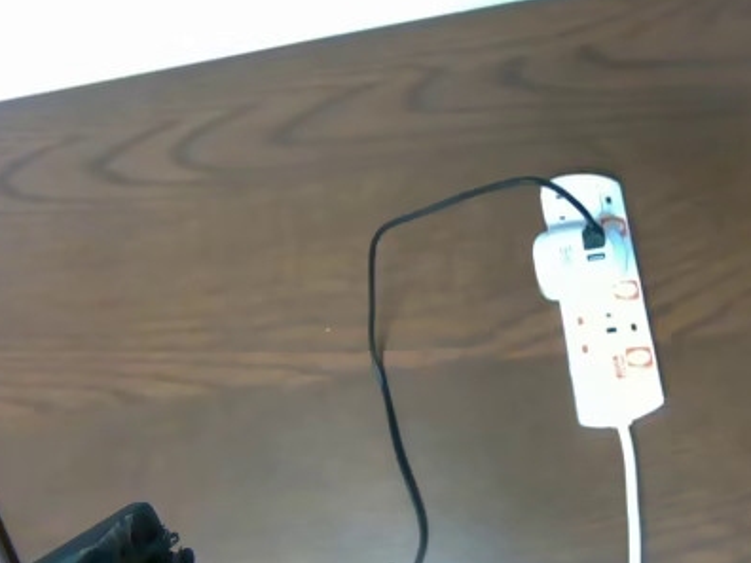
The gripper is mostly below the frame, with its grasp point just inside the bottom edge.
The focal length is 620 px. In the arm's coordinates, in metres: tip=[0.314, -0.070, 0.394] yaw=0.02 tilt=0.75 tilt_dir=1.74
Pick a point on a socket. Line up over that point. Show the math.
Socket: at (605, 313)
Where the gripper would land: (527, 515)
Error right in the picture ≈ 0.066 m
Error up in the picture ≈ 0.150 m
Picture right, in the arm's axes = (cos(yaw), sin(yaw)) = (cos(0.02), sin(0.02)) = (1.000, 0.020)
Picture up, in the arm's axes = (-sin(yaw), cos(yaw)) = (-0.020, 1.000)
Move = error right × picture right + error up × picture up = 0.066 × (1.000, 0.020) + 0.150 × (-0.020, 1.000) = (0.063, 0.151) m
New position = tip + move = (0.314, -0.070) + (0.063, 0.151) = (0.377, 0.081) m
Distance to move = √(0.063² + 0.151²) = 0.164 m
Lined up before moving (within 0.02 m)? 0.164 ≥ 0.02, so no
